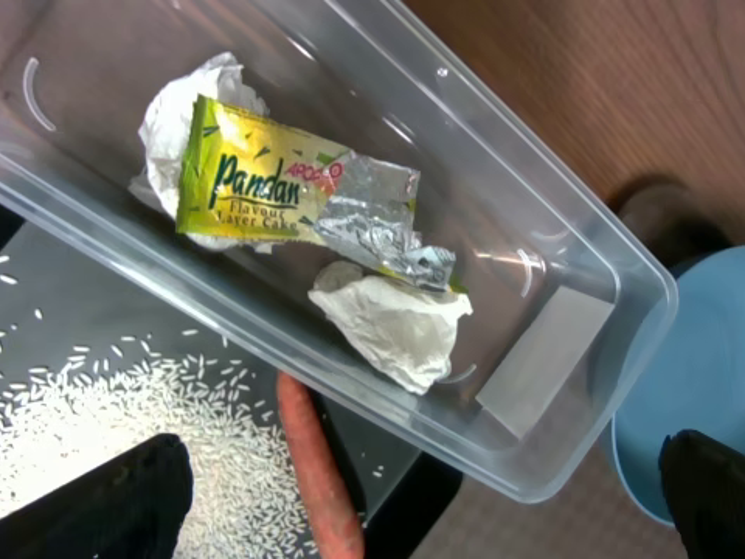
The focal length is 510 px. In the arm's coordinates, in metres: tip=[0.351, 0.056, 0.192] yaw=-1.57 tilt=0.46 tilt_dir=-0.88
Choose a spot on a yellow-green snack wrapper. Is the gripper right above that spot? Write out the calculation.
Yellow-green snack wrapper: pixel (261, 170)
Going straight down, the gripper lands at: (293, 286)
Offset right in the image ≈ -0.016 m
Offset up in the image ≈ 0.060 m
Image right, in the arm's axes = (cos(yaw), sin(yaw)) = (cos(-1.57), sin(-1.57)) = (0.001, -1.000)
Image up, in the arm's axes = (-sin(yaw), cos(yaw)) = (1.000, 0.001)
Move = offset right * image right + offset up * image up = -0.016 * (0.001, -1.000) + 0.060 * (1.000, 0.001) = (0.060, 0.016) m
Goal = tip + move = (0.351, 0.056) + (0.060, 0.016) = (0.411, 0.072) m
Distance to move = sqrt(0.060^2 + 0.016^2) = 0.062 m
Lined up (within 0.02 m)? 0.062 >= 0.02, so no
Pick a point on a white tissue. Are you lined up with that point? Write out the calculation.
White tissue: pixel (396, 319)
Going straight down, the gripper lands at: (293, 286)
Offset right in the image ≈ 0.048 m
Offset up in the image ≈ -0.014 m
Image right, in the arm's axes = (cos(yaw), sin(yaw)) = (cos(-1.57), sin(-1.57)) = (0.001, -1.000)
Image up, in the arm's axes = (-sin(yaw), cos(yaw)) = (1.000, 0.001)
Move = offset right * image right + offset up * image up = 0.048 * (0.001, -1.000) + (-0.014) * (1.000, 0.001) = (-0.014, -0.048) m
Goal = tip + move = (0.351, 0.056) + (-0.014, -0.048) = (0.337, 0.008) m
Distance to move = sqrt((-0.014)^2 + (-0.048)^2) = 0.050 m
Lined up (within 0.02 m)? 0.050 >= 0.02, so no
